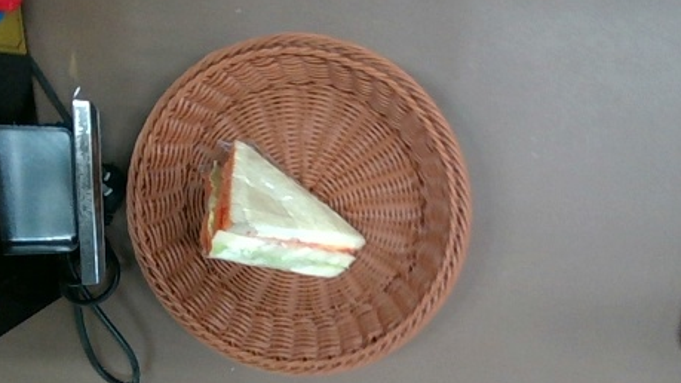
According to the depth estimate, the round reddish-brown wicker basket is 50.5 centimetres from the camera.
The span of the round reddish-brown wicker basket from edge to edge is 28.9 centimetres.
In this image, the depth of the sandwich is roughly 43.4 centimetres.
